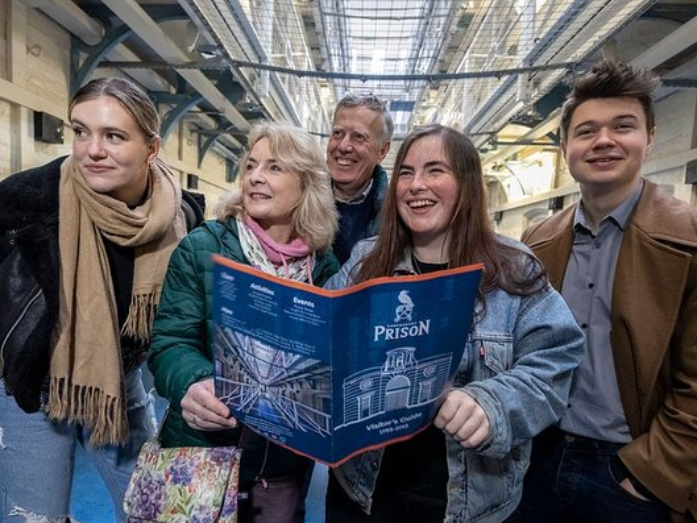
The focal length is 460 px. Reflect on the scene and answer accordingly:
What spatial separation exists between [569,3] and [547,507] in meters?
2.10

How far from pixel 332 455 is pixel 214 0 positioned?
2.19m

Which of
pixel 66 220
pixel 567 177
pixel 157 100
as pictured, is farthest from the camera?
pixel 567 177

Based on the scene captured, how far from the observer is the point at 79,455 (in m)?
3.01

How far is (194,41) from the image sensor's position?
3264 millimetres

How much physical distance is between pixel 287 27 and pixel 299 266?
2142 millimetres

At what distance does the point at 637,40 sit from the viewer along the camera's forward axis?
12.5 ft

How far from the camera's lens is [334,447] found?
2.52ft

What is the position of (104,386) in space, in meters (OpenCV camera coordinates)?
(-0.66, 0.34, 1.21)

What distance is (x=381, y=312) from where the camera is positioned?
0.75m

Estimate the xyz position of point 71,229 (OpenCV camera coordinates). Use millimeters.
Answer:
(-732, -83, 1181)

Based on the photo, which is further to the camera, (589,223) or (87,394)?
(589,223)

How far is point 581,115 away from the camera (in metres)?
1.33

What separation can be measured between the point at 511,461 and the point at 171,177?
4.10 ft

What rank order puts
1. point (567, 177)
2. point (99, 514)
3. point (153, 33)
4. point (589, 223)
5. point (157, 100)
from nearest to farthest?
1. point (589, 223)
2. point (99, 514)
3. point (153, 33)
4. point (157, 100)
5. point (567, 177)

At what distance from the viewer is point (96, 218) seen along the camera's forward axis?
118 cm

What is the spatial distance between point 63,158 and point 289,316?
0.97 metres

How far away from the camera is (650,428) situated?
123 centimetres

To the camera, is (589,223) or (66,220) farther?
(589,223)

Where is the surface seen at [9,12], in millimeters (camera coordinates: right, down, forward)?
(-2231, -1636, 2973)

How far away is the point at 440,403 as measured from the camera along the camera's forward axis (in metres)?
0.88

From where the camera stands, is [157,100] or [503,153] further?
[503,153]

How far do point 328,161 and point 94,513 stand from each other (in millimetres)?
2203
